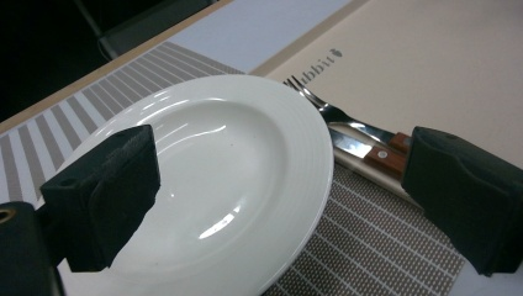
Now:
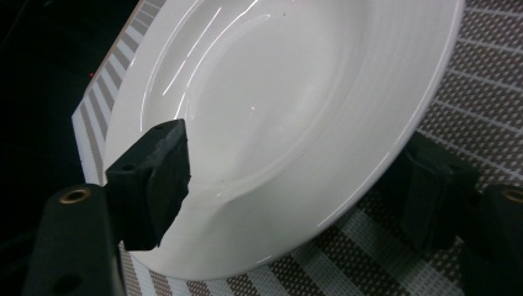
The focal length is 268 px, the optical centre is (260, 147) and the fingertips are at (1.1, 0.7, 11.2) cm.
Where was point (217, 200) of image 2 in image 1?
[148, 281]
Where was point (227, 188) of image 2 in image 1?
[160, 271]
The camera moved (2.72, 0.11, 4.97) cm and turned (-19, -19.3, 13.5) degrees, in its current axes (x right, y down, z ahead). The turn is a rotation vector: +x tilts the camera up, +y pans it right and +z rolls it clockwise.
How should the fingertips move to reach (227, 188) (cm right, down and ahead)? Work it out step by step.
Same point in image 1: (160, 271)
Lens distortion: small
Without the rotation = (160, 271) rotated by (19, 19.3, -13.5) degrees = (276, 178)
Parallax in x = 276 - 227 = 49 px
Pixels from centre = 276 - 260 = 16 px
Depth = (focal length * move right - pixels from centre * move ahead) / parallax = (268 * 2.72 - 16 * 4.97) / 49 = (728.96 - 79.52) / 49 = 649.44 / 49 = 13.3 cm
Right of the camera = (x - centre x) * depth / focal length = (227 - 260) * 13.3 / 268 = -1.6 cm
Down from the camera = (y - centre y) * depth / focal length = (188 - 147) * 13.3 / 268 = 2.0 cm
From the fingertips = (right, down, depth) - fingertips = (-1.6, 2.0, 13.3) - (1.1, 0.7, 11.2) = (-2.7, 1.3, 2.1) cm
Between the fingers? no
